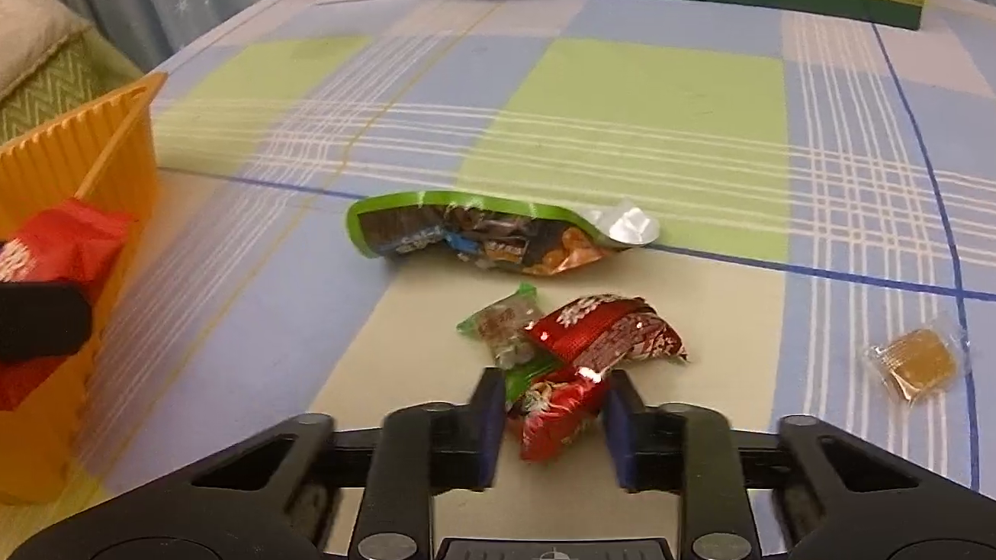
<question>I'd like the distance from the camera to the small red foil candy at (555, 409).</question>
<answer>The camera is 0.137 m from the small red foil candy at (555, 409).</answer>
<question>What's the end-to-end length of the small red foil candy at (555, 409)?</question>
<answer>Maybe 0.028 m.</answer>
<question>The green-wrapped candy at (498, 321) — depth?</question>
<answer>0.183 m, roughly.</answer>
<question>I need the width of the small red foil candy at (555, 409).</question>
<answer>roughly 0.017 m</answer>
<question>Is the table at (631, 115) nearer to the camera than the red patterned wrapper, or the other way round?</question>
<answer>It's the red patterned wrapper.</answer>
